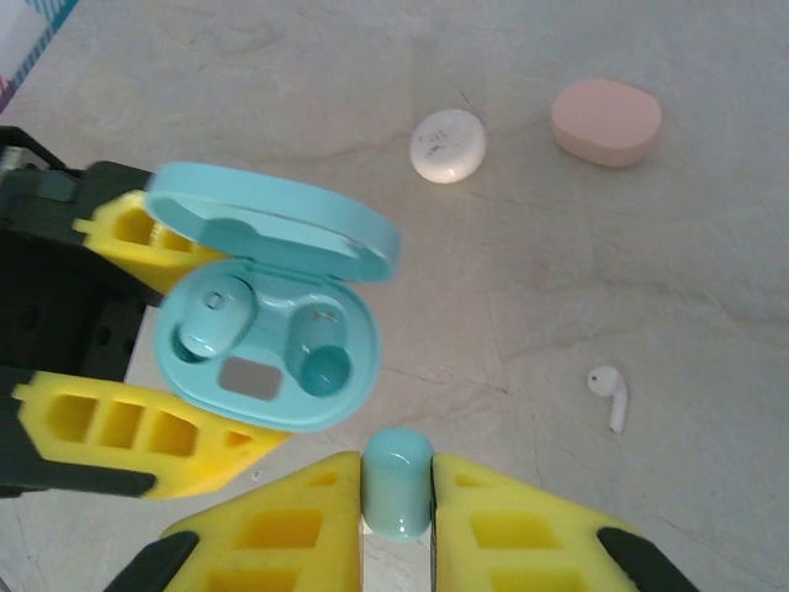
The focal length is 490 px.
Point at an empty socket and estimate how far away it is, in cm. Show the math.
Position in the image: (323, 352)
Opposite edges: (318, 304), (318, 396)
Size in pixels = 396 - 304 = 92 px
Physical size ≈ 2.4 cm
Depth = focal length × physical size / size in pixels = 490 × 2.4 / 92 = 12.8 cm
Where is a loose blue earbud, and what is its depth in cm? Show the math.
Position in the image: (397, 493)
Opposite edges: (395, 538), (398, 427)
Size in pixels = √((398 - 395)² + (538 - 427)²) = 111 px
Physical size ≈ 2.0 cm
Depth = focal length × physical size / size in pixels = 490 × 2.0 / 111 = 8.8 cm
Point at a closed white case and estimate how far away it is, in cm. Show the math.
Position in the image: (448, 146)
Opposite edges: (411, 146), (486, 146)
Size in pixels = 486 - 411 = 75 px
Physical size ≈ 4.7 cm
Depth = focal length × physical size / size in pixels = 490 × 4.7 / 75 = 30.7 cm
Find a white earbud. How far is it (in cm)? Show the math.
Position in the image: (610, 392)
Opposite edges: (597, 367), (624, 417)
Size in pixels = √((624 - 597)² + (417 - 367)²) = 57 px
Physical size ≈ 2.7 cm
Depth = focal length × physical size / size in pixels = 490 × 2.7 / 57 = 23.2 cm
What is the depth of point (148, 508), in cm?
31.7
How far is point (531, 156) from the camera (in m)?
0.302
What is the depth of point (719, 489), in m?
0.219
